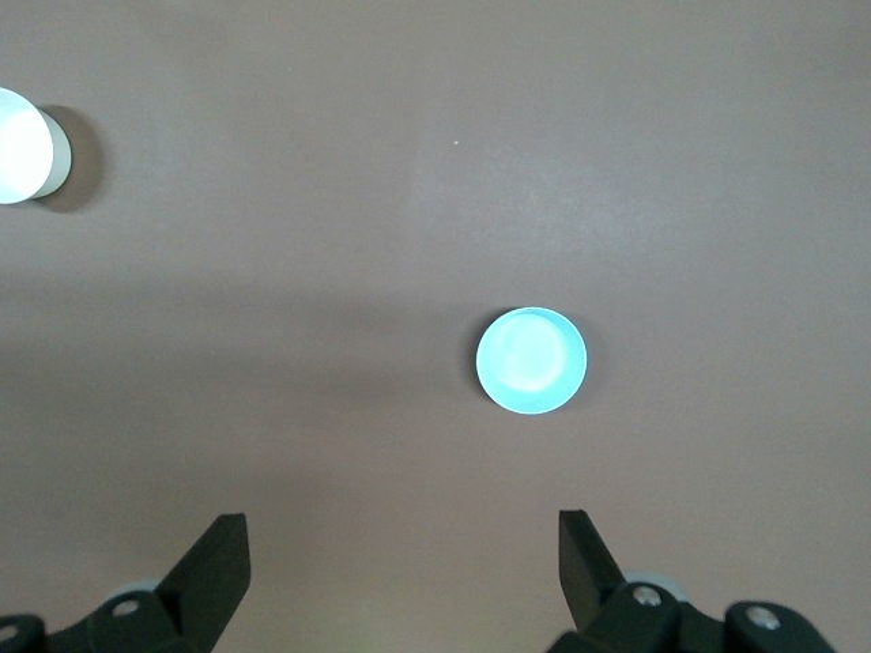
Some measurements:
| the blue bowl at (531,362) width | 0.123 metres |
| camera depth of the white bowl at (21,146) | 0.571 metres |
